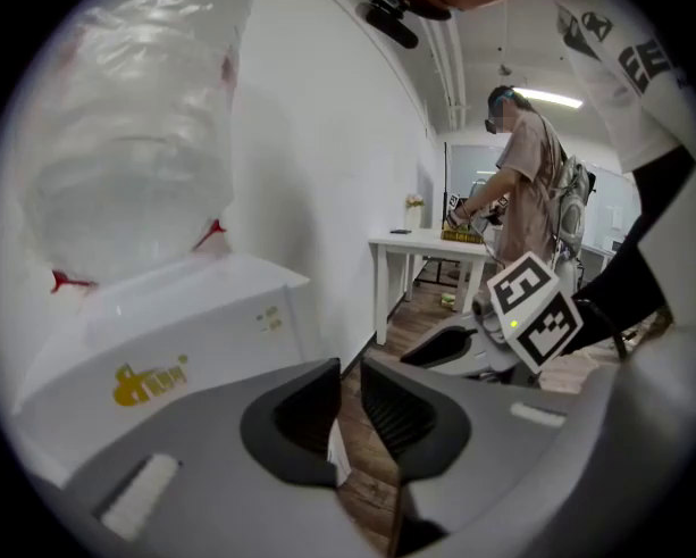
For this image, is the camera closer to the point at column 199, row 347 or not, when compared with the point at column 378, row 257?

yes

Determine the distance from the point at column 355, row 206 to the point at column 199, row 347. Report lengths in cm.

approx. 76.1 cm

Taking depth into account, what's the distance between the point at column 378, row 257 and the point at column 412, row 211? Report lengths in cm.

approx. 75.4 cm

Okay, how far behind the point at column 355, row 206 does the point at column 390, row 343 sit? Report lengths in cm.

approx. 41.9 cm

Depth comparison between the point at column 452, row 142 and the point at column 418, row 224: which is farther?

the point at column 452, row 142

how far is it the point at column 390, row 343 to the point at column 452, row 142
Report lengths in cm.

approx. 388.7 cm

